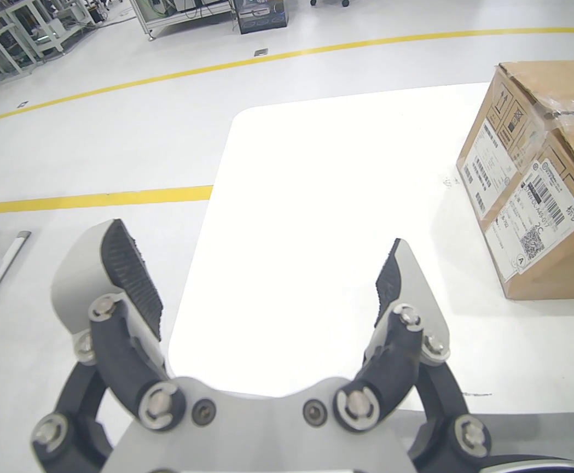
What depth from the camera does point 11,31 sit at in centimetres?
272.8

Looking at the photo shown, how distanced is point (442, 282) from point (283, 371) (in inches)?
9.07

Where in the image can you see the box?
(539, 177)

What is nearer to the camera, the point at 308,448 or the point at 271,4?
the point at 308,448

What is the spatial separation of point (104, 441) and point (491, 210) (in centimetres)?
44.3

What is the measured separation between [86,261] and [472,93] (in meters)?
0.72

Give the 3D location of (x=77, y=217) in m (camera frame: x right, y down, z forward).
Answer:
(-1.205, -0.108, 1.367)

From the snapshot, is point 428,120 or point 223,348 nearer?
point 223,348

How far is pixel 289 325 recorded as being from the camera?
1.124ft

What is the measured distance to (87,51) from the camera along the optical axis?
301.5 centimetres

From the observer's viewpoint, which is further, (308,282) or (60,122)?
(60,122)

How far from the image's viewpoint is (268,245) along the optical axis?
41.0 cm

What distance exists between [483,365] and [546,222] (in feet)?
0.54

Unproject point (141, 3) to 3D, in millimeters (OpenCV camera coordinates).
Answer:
(-1575, -2560, 2511)

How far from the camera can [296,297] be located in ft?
1.19

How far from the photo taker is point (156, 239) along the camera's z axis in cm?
121.9

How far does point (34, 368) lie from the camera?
2.996 feet

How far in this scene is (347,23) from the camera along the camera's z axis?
226.8 cm
